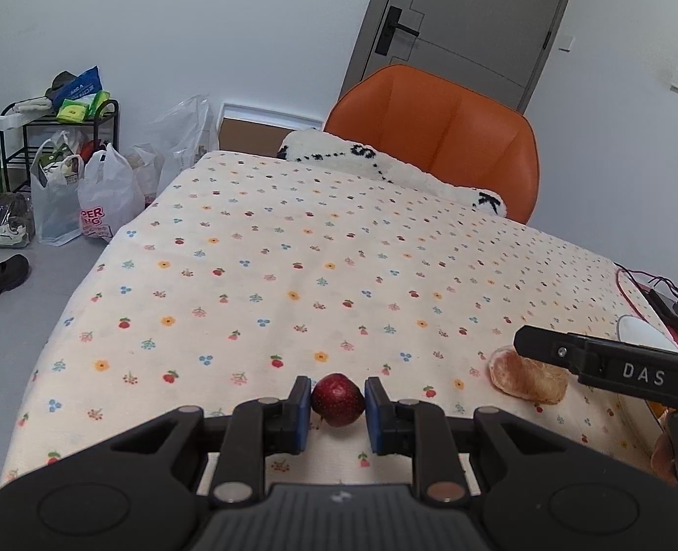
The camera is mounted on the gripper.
At what distance from the camera does the point at (143, 18) appear?
(A) 33.6 centimeters (B) 200.1 centimeters (C) 110.4 centimeters (D) 60.9 centimeters
C
Estimate the distance between the camera and the point at (228, 54).
(A) 68.9 centimeters (B) 129.2 centimeters
B
how much behind the point at (114, 165) is the point at (232, 70)
(A) 26.9 centimeters (B) 56.1 centimeters
A
what is distance of the point at (124, 269) to the camera
(A) 36.6 centimeters (B) 20.6 centimeters
B
Can you tell how far the point at (294, 5) is from the camera?
(A) 205.9 centimeters (B) 119.4 centimeters
B
